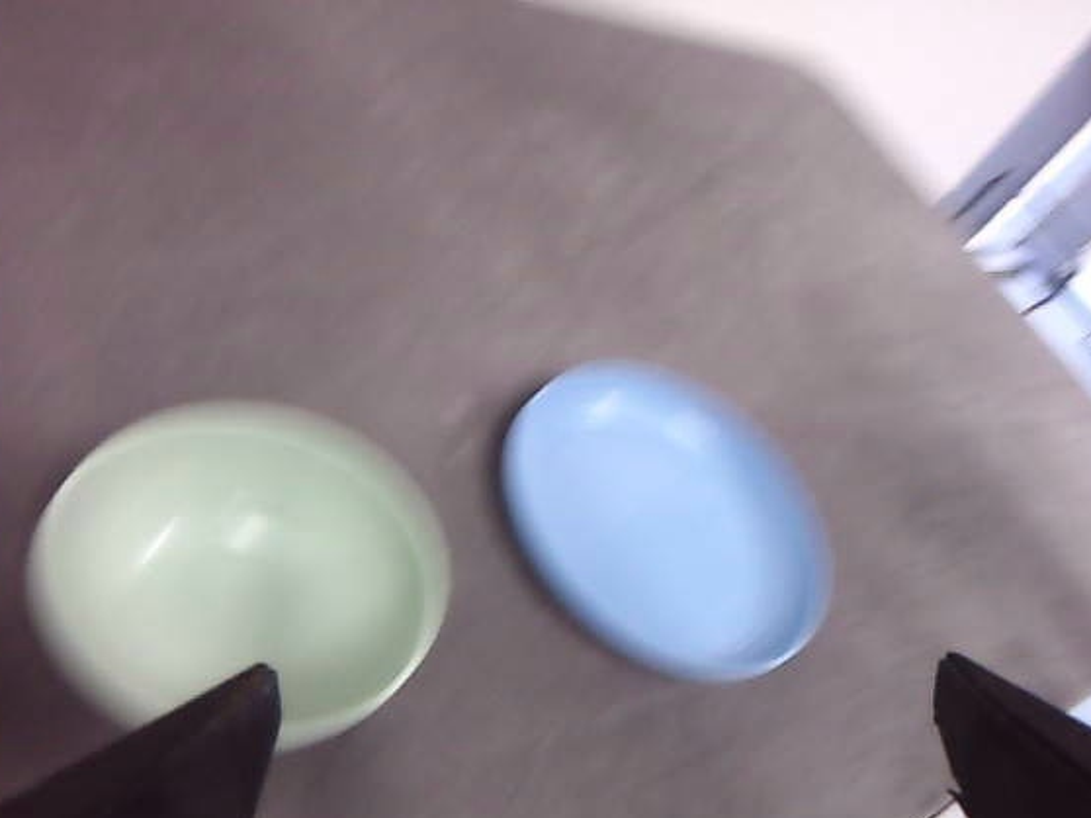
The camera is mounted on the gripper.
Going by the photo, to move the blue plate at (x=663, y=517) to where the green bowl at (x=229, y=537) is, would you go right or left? left
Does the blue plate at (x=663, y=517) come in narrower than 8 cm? no
